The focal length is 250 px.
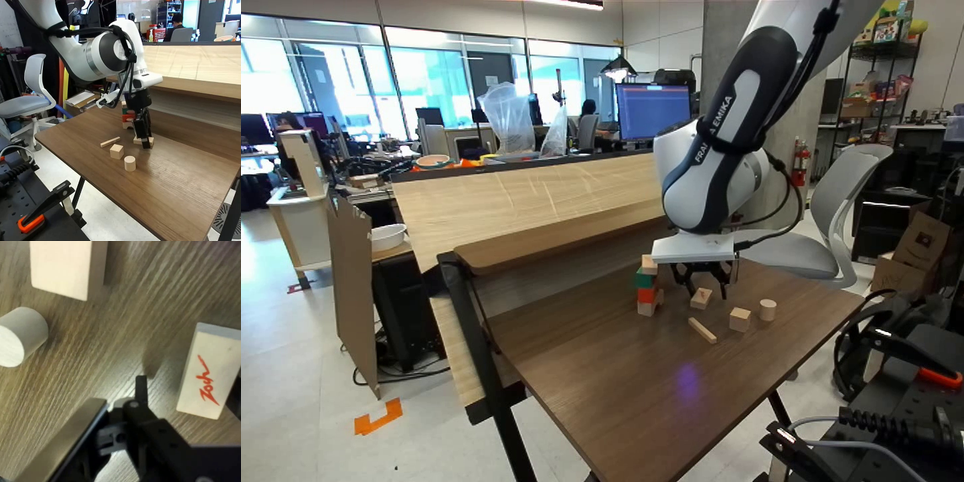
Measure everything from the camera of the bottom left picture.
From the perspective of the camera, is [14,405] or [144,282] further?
[14,405]

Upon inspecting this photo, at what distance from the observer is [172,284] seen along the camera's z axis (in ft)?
0.449

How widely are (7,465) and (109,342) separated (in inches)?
8.39

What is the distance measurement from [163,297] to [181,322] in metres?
0.019

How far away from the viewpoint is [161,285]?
0.139 meters

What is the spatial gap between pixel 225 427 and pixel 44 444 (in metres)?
0.173

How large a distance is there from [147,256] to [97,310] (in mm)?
46

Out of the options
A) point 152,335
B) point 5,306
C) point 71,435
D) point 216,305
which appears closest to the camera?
point 71,435

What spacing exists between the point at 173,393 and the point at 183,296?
7.1cm

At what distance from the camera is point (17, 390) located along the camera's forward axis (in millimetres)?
220

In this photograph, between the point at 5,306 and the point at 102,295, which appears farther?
the point at 5,306

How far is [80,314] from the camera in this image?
6.45 inches

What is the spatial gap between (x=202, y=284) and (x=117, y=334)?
0.062 meters

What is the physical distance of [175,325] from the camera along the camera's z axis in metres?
0.149

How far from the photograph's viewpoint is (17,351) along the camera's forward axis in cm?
15.5

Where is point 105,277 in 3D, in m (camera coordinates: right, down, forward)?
(-0.009, -0.049, 0.146)

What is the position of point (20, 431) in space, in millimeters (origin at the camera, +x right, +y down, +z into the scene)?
(-95, 67, 249)

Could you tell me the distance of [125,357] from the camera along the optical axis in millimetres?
172

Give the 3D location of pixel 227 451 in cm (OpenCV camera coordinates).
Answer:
(4.0, 3.4, 8.8)

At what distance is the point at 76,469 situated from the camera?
8.8cm

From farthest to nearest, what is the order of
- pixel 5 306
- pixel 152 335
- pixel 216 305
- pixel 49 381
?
pixel 49 381 → pixel 5 306 → pixel 152 335 → pixel 216 305

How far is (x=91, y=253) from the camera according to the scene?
0.116m

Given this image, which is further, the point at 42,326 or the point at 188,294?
the point at 42,326
